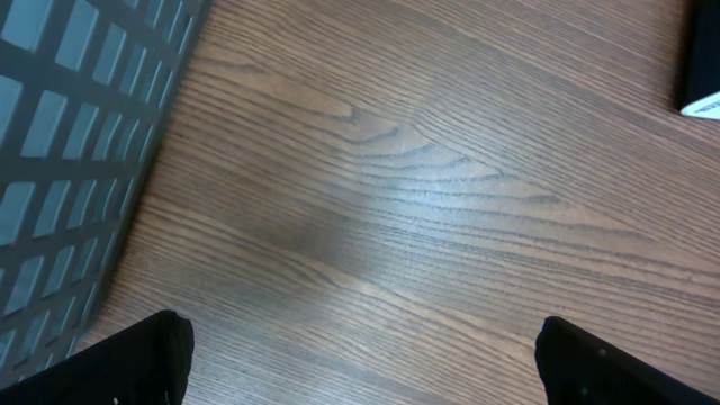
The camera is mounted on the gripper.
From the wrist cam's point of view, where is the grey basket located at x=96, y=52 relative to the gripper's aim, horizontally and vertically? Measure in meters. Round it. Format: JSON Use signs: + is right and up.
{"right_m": -0.11, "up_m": 0.06}
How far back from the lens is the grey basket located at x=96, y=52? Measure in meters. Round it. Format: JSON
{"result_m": 0.15}
